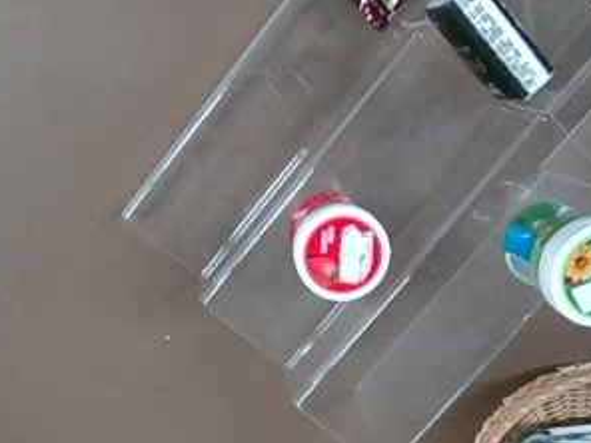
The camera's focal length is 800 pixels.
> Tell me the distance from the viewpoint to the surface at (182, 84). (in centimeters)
57.0
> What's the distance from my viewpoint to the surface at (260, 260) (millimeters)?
582
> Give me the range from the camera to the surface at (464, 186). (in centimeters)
59.1
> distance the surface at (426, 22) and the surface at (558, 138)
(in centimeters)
11.6
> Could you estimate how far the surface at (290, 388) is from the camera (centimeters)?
61.0
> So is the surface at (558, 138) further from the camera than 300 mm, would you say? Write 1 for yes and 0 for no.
1
